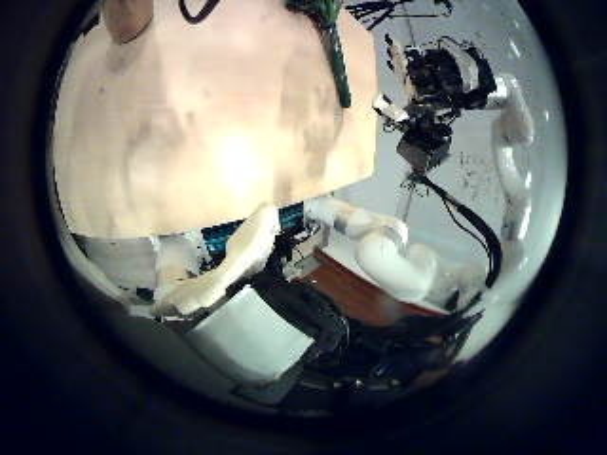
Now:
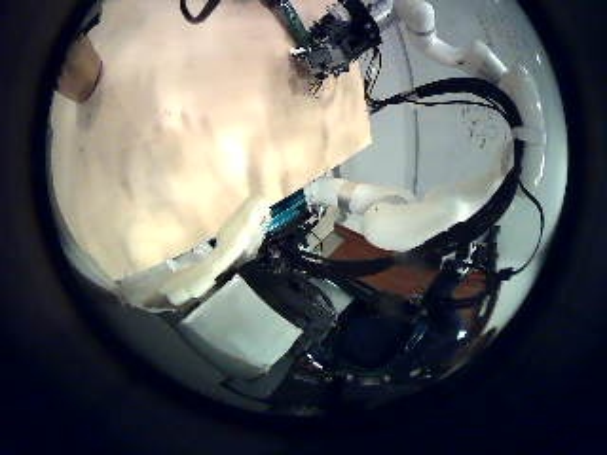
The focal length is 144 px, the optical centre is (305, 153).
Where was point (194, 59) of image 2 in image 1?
[240, 54]
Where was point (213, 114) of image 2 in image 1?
[244, 110]
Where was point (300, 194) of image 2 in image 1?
[299, 207]
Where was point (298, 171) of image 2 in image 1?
[303, 185]
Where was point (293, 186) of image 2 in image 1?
[294, 198]
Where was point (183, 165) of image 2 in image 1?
[201, 148]
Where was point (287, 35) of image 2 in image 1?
[323, 56]
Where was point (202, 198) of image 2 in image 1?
[209, 185]
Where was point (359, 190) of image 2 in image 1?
[357, 216]
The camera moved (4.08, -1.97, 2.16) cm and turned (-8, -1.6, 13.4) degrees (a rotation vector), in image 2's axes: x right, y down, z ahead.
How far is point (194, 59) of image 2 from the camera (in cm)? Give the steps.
Match in image 1: (240, 54)
Lens distortion: too large to triangulate
Depth by eye ≈ 20.5 cm
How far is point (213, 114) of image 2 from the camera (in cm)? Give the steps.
Match in image 1: (244, 110)
Lens distortion: too large to triangulate
Depth by eye ≈ 25.0 cm
